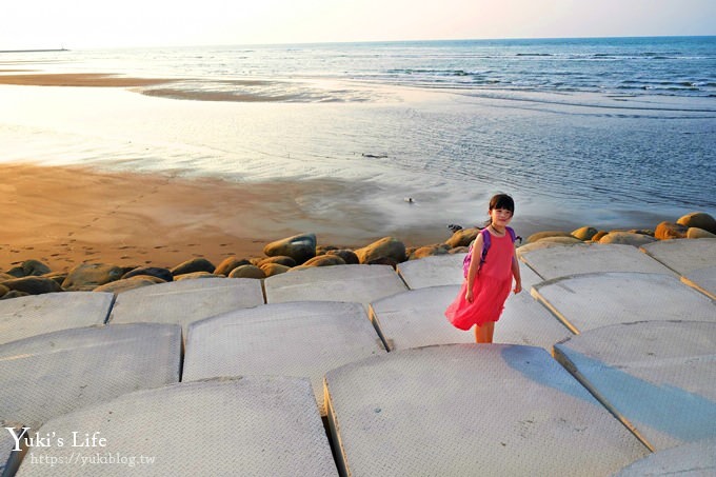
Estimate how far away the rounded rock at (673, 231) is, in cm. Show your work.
Edges: (654, 230), (687, 230)
Actual size ≈ 37.1 cm
Size in the image = 687 − 654 = 33 px
Focal length ≈ 590 px
Depth = focal length × actual size / size in the image = 590 × 37.1 / 33 = 663.3 cm
